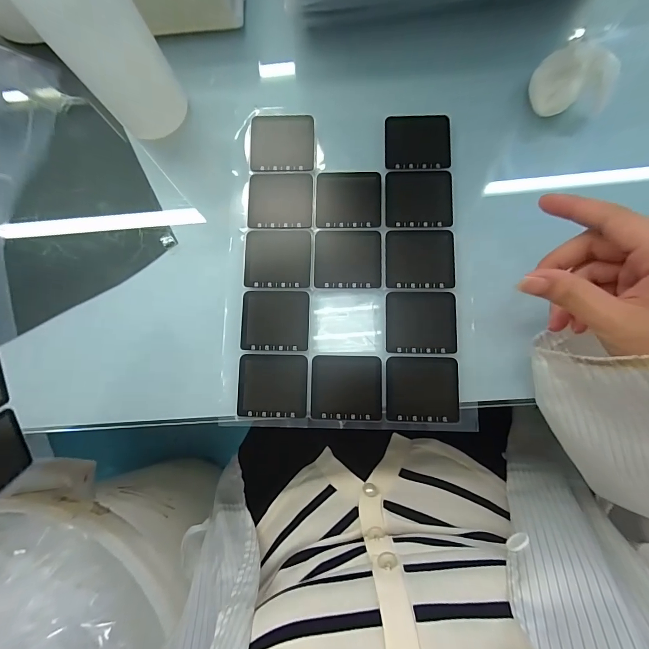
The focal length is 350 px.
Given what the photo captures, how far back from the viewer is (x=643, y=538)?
284 mm

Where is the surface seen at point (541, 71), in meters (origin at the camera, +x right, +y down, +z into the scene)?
(0.177, -0.206, 0.289)

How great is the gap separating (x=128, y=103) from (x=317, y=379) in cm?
27.8

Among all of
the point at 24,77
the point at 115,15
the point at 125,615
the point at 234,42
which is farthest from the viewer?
the point at 125,615

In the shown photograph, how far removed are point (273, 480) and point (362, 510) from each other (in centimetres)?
16.3

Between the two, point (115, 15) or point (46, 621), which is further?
point (46, 621)

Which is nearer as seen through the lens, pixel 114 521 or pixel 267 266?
pixel 267 266

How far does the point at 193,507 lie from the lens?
0.696 metres

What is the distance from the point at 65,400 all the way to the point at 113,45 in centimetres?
29.6

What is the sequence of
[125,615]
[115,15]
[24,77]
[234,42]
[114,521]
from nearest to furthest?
[115,15] < [234,42] < [24,77] < [114,521] < [125,615]

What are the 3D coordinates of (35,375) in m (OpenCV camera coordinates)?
(-0.251, 0.044, 0.308)

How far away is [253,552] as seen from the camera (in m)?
0.335

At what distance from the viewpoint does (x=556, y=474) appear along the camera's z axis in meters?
0.344

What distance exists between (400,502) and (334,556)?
0.073 m

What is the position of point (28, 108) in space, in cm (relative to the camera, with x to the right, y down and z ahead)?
(-35.9, -26.2, 43.0)

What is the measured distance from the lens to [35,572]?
0.530 metres

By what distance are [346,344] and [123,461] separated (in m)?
1.033

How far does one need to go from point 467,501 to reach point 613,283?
0.213 metres

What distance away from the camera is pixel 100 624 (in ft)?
1.783

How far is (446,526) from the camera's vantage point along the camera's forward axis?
30.6 cm

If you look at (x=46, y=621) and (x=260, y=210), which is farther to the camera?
(x=46, y=621)

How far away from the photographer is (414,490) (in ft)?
1.074

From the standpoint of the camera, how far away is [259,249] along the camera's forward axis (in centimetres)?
30.3
